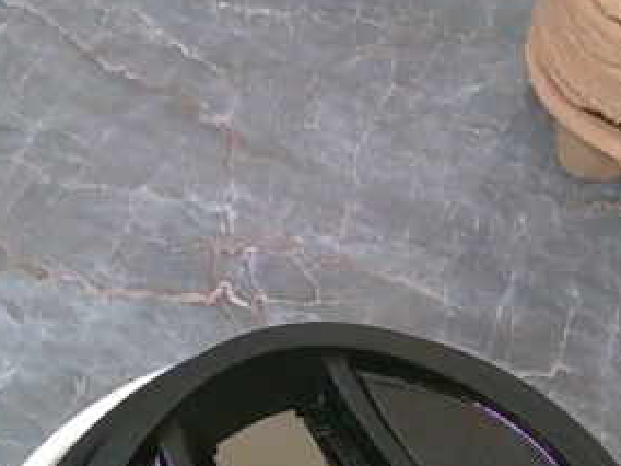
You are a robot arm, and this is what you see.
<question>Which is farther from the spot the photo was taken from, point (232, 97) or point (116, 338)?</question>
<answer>Point (232, 97)</answer>
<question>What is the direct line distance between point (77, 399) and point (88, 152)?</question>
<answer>0.088 m</answer>
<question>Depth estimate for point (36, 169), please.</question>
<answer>0.290 m</answer>
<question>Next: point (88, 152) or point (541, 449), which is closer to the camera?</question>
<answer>Point (541, 449)</answer>
